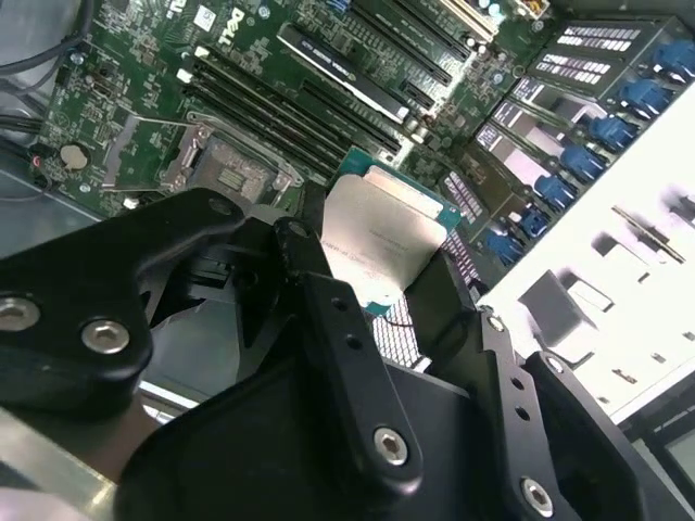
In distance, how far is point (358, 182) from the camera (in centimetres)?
13.5

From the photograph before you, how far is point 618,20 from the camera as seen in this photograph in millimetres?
244

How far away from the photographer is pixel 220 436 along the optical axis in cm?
6.0

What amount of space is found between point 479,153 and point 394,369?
259mm

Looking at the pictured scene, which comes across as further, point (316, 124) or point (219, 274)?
point (316, 124)

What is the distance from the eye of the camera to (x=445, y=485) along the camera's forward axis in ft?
0.224

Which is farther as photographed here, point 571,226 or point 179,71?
point 179,71

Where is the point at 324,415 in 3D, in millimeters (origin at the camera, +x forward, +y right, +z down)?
(68, -3, 25)

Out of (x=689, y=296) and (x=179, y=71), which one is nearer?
(x=179, y=71)

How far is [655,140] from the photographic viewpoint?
193 millimetres

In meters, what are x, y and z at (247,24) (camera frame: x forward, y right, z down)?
(0.301, -0.070, -0.165)

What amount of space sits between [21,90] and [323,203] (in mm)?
339

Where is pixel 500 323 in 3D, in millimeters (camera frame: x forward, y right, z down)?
(120, 43, 18)

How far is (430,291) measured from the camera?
142mm

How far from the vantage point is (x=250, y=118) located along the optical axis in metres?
0.331

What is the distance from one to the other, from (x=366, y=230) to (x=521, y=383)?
6.9cm

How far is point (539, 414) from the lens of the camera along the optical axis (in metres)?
0.087

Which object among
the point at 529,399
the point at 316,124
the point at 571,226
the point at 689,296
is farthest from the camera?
the point at 689,296

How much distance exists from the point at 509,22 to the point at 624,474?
30.9 centimetres

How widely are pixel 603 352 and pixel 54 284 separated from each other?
1.783 ft

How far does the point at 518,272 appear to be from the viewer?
22.7cm

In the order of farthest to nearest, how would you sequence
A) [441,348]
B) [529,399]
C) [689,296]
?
[689,296] > [441,348] > [529,399]

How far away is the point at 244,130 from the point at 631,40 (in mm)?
257
